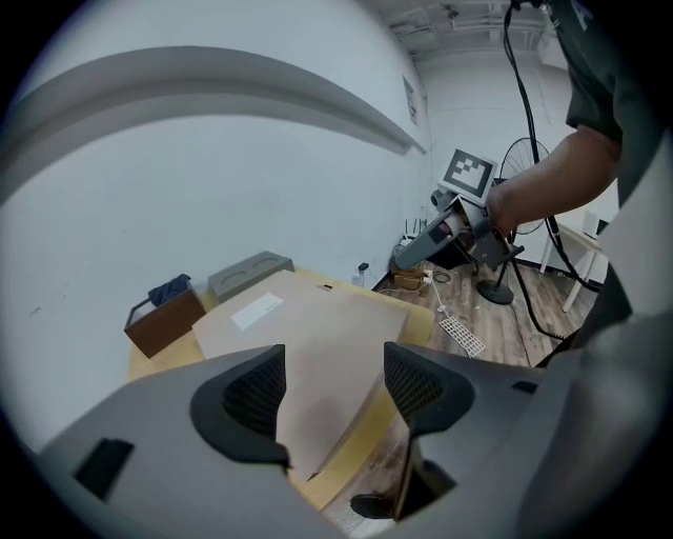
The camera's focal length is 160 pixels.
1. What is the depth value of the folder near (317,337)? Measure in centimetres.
22.0 centimetres
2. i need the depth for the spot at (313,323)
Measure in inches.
9.6 inches
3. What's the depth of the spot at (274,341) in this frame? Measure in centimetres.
21.6 centimetres
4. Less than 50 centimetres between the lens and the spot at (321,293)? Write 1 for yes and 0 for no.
1
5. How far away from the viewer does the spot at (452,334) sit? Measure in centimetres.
99.9 centimetres
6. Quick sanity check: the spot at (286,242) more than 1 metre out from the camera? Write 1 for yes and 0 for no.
0
